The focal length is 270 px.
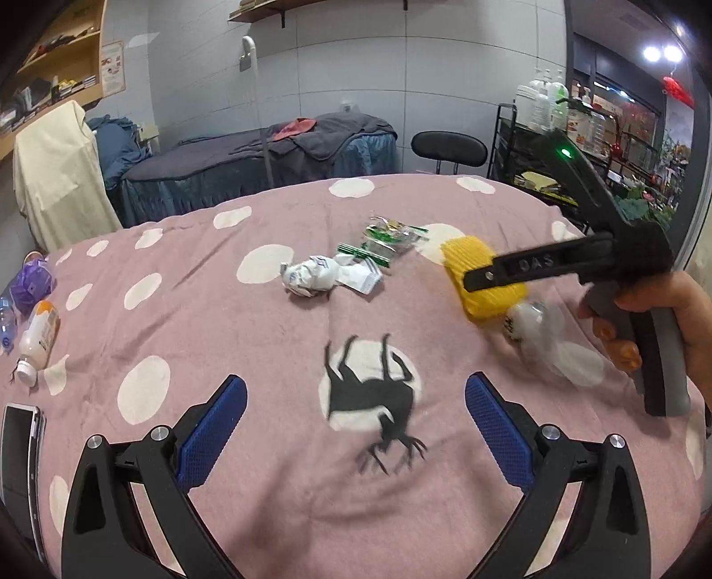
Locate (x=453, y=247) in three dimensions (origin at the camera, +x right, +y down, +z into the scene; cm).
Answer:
(9.7, -5.2, 26.1)

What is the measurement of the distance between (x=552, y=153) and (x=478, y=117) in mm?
1162

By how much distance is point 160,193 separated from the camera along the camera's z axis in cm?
100.2

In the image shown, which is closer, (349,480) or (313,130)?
(349,480)

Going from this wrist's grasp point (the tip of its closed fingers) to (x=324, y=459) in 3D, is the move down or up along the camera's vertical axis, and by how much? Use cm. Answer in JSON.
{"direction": "down", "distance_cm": 5.2}

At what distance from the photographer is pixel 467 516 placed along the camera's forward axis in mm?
99

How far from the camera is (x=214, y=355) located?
0.202 m

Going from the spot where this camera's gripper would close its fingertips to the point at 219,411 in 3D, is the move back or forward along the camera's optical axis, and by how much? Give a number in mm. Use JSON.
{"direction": "back", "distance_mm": 47}

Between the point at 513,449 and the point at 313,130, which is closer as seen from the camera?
the point at 513,449

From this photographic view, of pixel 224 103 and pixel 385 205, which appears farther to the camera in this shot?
pixel 224 103

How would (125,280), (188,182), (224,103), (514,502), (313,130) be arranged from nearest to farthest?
(514,502), (125,280), (313,130), (188,182), (224,103)

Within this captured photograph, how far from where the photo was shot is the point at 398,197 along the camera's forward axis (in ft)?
1.190

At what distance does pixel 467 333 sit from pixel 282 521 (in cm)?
18.6

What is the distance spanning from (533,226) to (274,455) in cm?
38.2

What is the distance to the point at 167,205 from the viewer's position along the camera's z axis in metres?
1.030

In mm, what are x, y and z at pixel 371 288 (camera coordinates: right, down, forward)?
(12, -9, 228)

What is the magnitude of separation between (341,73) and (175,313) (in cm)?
139.3

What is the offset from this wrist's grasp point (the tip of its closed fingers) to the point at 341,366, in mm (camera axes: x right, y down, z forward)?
(-10, 11, 50)

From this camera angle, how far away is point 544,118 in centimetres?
57.6

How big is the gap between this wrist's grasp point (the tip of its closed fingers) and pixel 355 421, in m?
0.040

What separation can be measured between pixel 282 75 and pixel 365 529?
1.763 meters

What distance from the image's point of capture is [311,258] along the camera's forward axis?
229 mm

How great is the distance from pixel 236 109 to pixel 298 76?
544 mm

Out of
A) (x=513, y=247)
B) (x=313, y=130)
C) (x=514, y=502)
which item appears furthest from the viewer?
(x=313, y=130)

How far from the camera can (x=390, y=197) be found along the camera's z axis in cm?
36.4

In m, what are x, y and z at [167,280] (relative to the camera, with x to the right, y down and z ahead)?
(-0.250, -0.024, 0.296)

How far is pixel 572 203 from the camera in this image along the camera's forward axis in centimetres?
52.8
